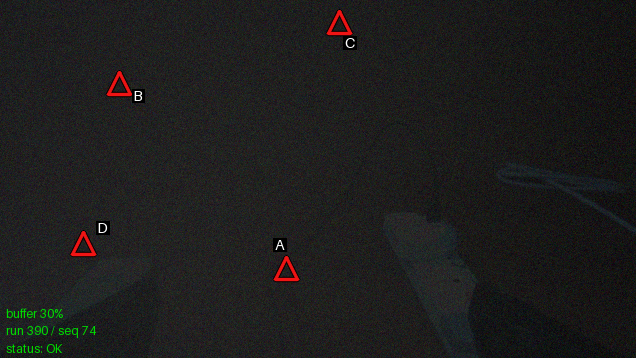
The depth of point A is fifteen inches.
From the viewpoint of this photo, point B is twenty-four inches away.
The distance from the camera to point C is twenty-one inches.
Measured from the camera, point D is sixteen inches away.
